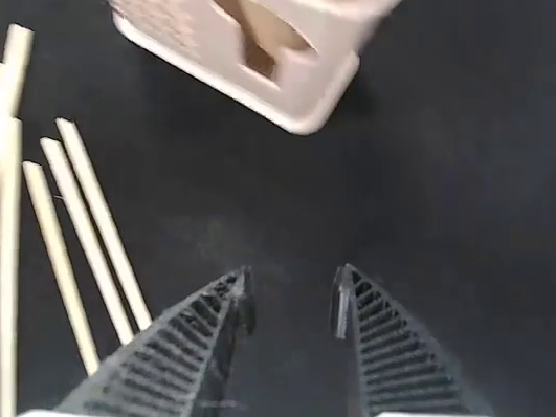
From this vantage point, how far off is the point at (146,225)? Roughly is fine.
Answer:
about 290mm
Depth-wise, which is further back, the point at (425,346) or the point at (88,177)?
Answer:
the point at (88,177)
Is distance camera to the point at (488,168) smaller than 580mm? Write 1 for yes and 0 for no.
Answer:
1
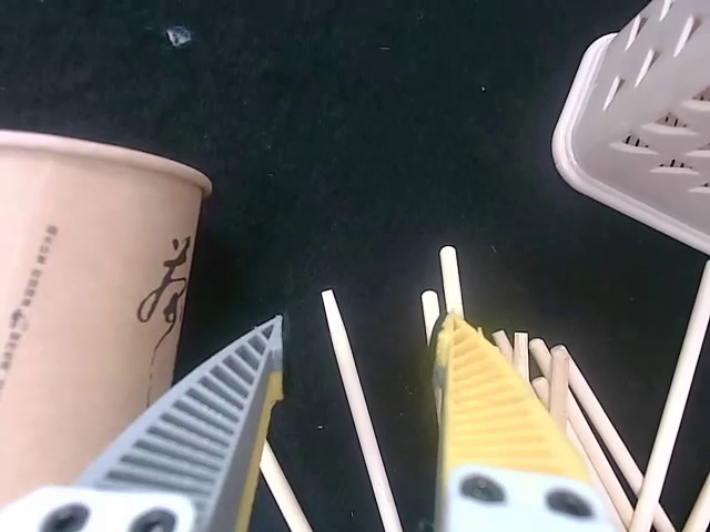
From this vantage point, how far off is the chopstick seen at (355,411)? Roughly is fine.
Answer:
about 177mm
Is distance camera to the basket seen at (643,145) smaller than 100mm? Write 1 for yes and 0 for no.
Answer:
0
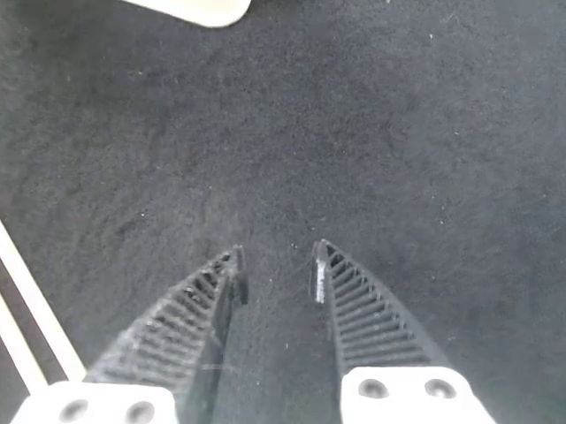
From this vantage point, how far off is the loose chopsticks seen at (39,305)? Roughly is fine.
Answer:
about 157mm
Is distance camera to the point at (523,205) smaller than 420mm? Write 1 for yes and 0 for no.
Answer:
1
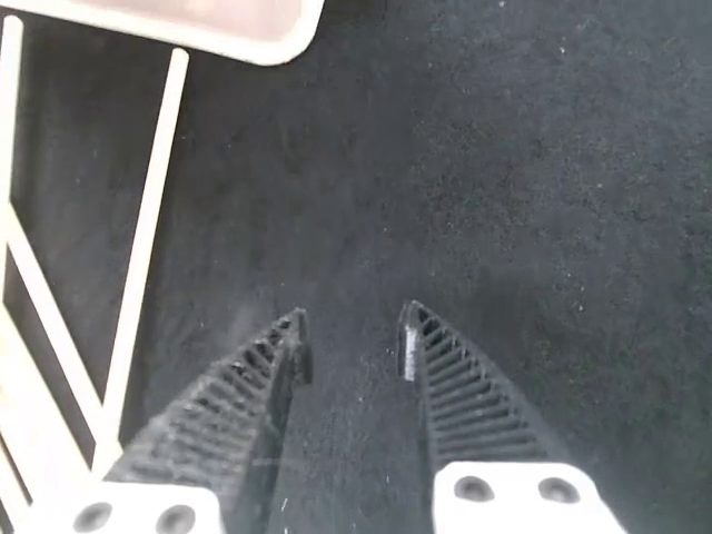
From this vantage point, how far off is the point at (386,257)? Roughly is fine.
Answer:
about 175mm
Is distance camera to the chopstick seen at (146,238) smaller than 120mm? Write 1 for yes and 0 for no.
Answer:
0
